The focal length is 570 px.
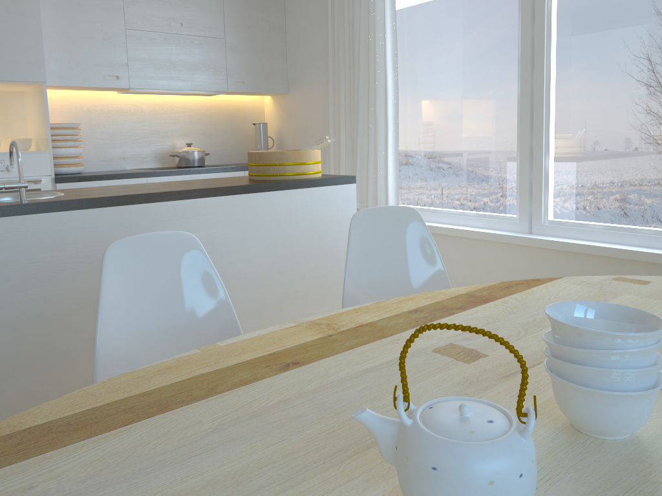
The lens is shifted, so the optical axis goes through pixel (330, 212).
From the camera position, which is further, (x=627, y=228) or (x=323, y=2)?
(x=323, y=2)

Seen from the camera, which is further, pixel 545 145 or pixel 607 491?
pixel 545 145

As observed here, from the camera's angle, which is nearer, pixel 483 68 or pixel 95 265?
pixel 95 265

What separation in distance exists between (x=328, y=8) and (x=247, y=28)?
75 centimetres

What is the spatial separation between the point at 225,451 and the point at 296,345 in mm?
394

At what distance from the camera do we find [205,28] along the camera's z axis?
14.7 feet

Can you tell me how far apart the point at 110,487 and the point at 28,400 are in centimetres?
158

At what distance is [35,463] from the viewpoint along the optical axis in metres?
0.74

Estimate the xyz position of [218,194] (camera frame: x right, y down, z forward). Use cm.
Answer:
(-48, -8, 242)

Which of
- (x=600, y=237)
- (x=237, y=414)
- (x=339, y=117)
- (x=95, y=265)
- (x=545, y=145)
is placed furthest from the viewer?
(x=339, y=117)

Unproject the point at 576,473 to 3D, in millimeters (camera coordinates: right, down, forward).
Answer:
(295, 314, 687)

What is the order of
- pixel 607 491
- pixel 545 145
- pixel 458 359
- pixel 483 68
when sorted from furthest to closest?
1. pixel 483 68
2. pixel 545 145
3. pixel 458 359
4. pixel 607 491

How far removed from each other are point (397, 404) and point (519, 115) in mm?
3067

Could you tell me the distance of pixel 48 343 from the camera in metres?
2.03

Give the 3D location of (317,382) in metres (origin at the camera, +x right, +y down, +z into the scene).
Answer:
(-0.02, 0.29, 0.97)

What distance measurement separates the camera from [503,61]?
3.45m

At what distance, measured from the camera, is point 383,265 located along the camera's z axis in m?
1.96

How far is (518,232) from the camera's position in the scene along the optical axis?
3.45m

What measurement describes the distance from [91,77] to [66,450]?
366 cm

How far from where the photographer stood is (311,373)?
1.00m

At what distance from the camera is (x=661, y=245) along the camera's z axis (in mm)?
2842

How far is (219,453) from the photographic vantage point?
76 cm

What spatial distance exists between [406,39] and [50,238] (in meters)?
2.84
